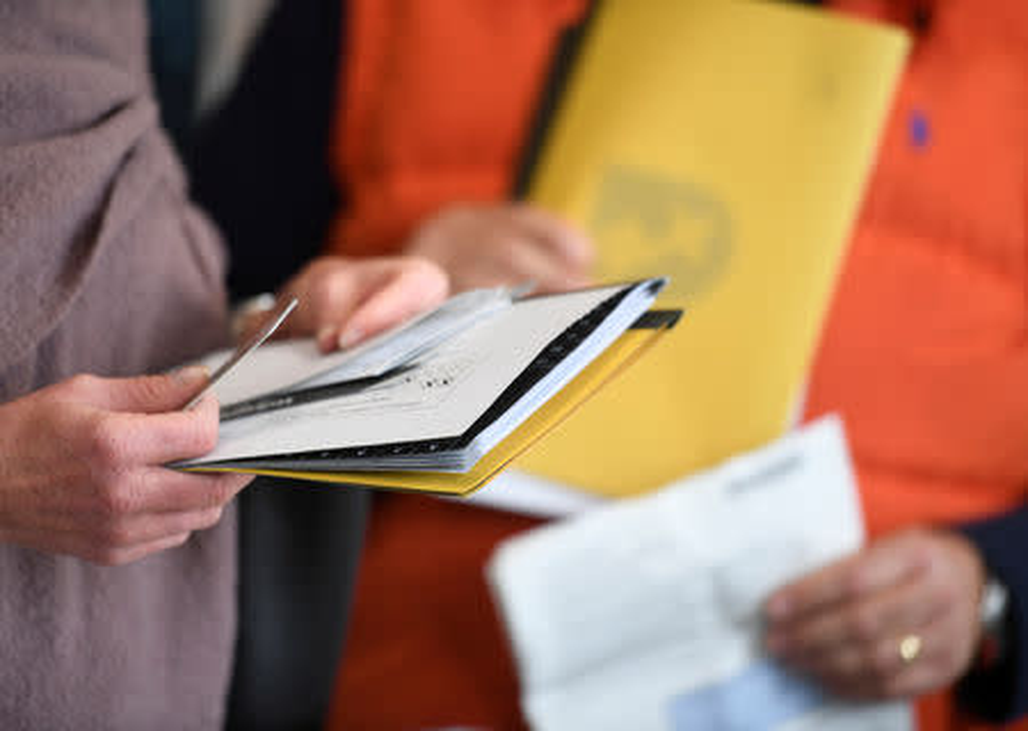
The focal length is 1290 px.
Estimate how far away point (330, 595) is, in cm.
73.6
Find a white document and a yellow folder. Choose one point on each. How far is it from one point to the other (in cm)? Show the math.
White document: at (439, 394), depth: about 51.5 cm
Yellow folder: at (521, 435), depth: about 50.5 cm
Offset across the image: about 3.6 cm
Depth offset = 51.5 - 50.5 = 1.0 cm
Distance = sqrt(offset across the image^2 + depth offset^2) = sqrt(3.6^2 + 1.0^2) = 3.7 cm
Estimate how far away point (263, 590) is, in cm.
72.2
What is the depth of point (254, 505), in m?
0.724
